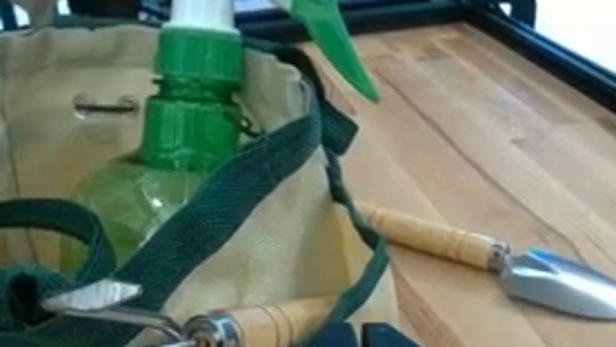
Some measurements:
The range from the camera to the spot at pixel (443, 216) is 18 inches.
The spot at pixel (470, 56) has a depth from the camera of 28 inches.
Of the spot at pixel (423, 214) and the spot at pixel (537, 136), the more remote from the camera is the spot at pixel (537, 136).
